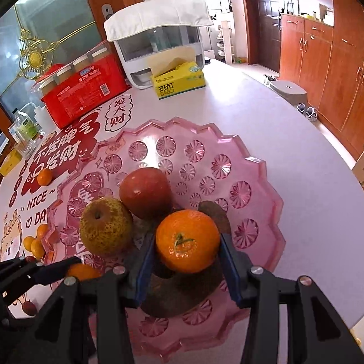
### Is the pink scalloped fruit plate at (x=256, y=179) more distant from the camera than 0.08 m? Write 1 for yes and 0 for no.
1

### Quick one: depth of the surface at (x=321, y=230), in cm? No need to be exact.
I'd say 16 cm.

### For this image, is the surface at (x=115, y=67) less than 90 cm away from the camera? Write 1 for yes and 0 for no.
1

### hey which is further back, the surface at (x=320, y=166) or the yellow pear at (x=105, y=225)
The surface at (x=320, y=166) lies farther out.

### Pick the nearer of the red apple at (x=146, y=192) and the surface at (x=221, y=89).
It looks like the red apple at (x=146, y=192) is nearer.

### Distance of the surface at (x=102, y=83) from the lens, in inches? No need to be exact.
Around 18 in.

